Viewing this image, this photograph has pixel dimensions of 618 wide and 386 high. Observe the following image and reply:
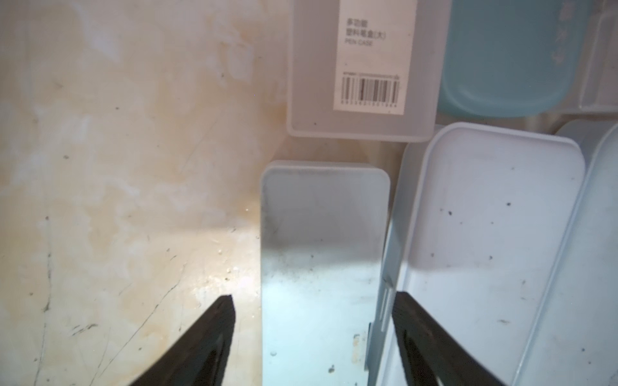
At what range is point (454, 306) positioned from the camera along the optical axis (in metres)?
0.115

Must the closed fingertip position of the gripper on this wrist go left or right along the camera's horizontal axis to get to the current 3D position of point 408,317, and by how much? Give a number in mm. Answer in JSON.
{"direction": "right", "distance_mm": 37}

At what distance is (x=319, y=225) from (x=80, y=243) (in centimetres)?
13.2

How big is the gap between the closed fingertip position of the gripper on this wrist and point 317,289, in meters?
0.019

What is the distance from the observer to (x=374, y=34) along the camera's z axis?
0.090 metres

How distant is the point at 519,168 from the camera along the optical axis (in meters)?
0.105

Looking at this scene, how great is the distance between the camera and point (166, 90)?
10.9 centimetres

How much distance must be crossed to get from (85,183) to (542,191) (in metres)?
0.235

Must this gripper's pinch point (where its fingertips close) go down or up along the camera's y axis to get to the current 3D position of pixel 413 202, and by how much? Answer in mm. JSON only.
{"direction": "up", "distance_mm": 45}

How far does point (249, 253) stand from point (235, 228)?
0.056ft

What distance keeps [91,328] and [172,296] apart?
0.050m

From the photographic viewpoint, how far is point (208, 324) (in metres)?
0.081

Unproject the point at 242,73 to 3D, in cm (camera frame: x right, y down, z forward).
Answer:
(-3.5, -5.6, 11.1)

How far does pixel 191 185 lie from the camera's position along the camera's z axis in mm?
119

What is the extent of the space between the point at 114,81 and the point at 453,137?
0.165 metres

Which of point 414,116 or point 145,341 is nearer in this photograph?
point 414,116

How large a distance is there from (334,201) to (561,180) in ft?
0.378

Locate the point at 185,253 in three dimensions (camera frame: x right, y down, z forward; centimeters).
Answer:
(-7.3, 3.5, 12.6)

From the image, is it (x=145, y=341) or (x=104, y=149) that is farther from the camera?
(x=145, y=341)

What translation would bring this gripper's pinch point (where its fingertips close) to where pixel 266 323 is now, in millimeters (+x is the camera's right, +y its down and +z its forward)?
(-24, 15, 19)

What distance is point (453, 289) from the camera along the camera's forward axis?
0.372ft

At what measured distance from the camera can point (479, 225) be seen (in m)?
0.108

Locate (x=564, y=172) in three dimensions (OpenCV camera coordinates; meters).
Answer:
(0.127, -0.008, 0.108)

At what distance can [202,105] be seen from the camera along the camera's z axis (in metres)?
0.112
